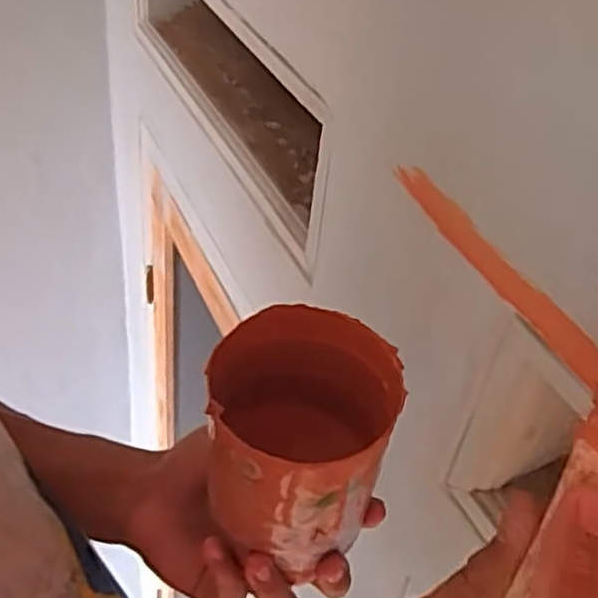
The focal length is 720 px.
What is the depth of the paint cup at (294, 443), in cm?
35.2
